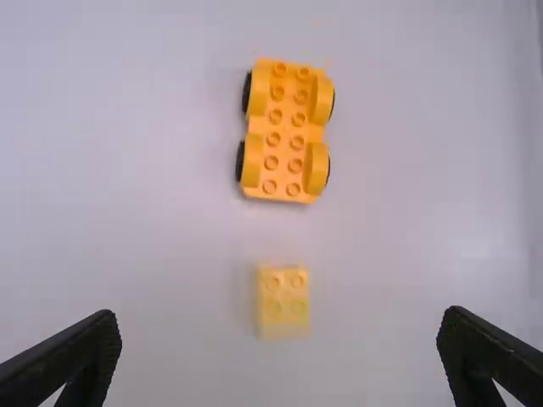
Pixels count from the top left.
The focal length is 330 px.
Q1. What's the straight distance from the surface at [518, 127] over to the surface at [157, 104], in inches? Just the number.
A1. 11.8

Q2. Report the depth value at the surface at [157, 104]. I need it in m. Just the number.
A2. 0.224

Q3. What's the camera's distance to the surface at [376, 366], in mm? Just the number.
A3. 252

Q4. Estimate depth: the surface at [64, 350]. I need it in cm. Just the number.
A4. 7.1

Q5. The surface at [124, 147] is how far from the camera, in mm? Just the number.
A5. 219

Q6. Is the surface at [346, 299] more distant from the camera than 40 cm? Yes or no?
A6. no

